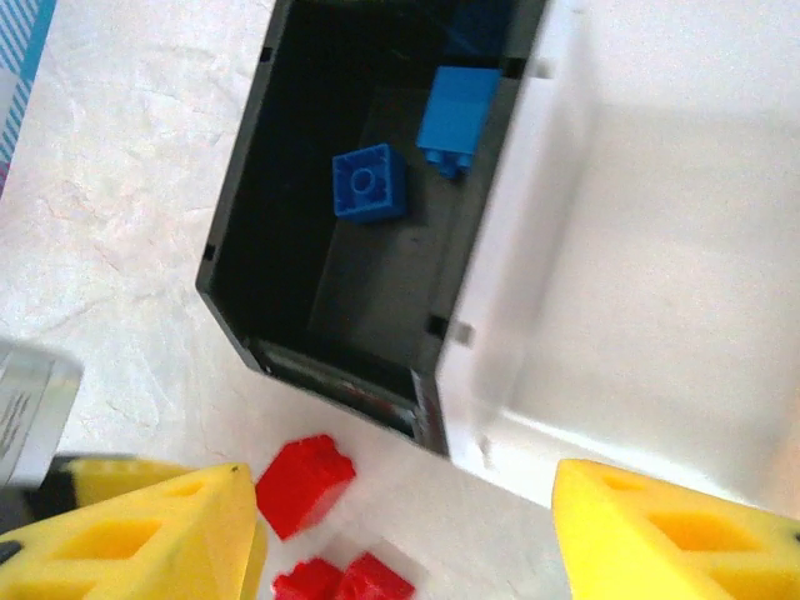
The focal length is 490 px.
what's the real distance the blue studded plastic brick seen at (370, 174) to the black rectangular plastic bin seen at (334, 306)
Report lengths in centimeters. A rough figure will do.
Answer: Roughly 8 centimeters.
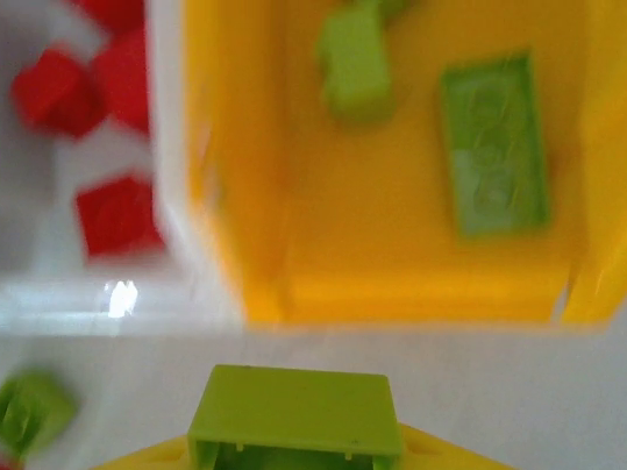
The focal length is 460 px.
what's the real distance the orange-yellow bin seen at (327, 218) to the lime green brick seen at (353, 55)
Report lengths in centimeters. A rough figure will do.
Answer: Roughly 6 centimeters.
